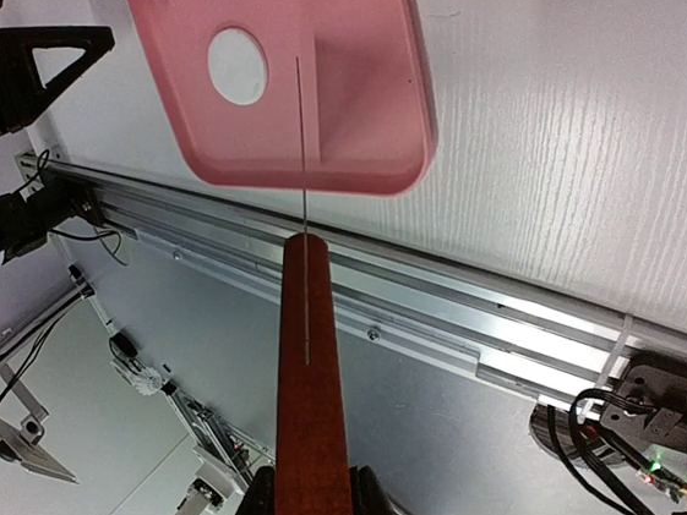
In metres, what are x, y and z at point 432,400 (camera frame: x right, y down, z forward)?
(0.077, 0.121, 0.339)

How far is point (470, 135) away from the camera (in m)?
0.210

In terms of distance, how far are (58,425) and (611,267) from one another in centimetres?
153.4

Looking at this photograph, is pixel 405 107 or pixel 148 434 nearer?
pixel 405 107

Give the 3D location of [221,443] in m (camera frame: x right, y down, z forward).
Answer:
(-0.254, 0.390, 0.799)

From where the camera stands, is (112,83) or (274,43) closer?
(274,43)

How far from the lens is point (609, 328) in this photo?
21.0cm

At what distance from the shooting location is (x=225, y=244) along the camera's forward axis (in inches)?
14.97

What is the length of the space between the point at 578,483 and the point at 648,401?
138 millimetres

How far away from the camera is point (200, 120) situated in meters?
0.316

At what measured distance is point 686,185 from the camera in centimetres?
15.5

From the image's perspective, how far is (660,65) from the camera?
0.443ft

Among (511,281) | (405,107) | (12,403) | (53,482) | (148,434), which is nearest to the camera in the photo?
(405,107)

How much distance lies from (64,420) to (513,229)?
4.865 ft

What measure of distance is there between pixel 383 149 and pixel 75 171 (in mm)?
493

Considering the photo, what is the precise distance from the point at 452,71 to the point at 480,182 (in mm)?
63

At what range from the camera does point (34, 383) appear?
1014 mm

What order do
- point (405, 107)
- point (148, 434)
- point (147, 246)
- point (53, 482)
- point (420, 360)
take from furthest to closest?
point (148, 434), point (53, 482), point (147, 246), point (420, 360), point (405, 107)

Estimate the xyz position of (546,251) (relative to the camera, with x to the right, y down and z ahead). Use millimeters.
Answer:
(116, -4, 222)

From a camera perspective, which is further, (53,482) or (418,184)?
(53,482)

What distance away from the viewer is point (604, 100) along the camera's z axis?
0.160 m

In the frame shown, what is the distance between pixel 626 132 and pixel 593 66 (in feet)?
0.113

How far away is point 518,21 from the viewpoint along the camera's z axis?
162 millimetres
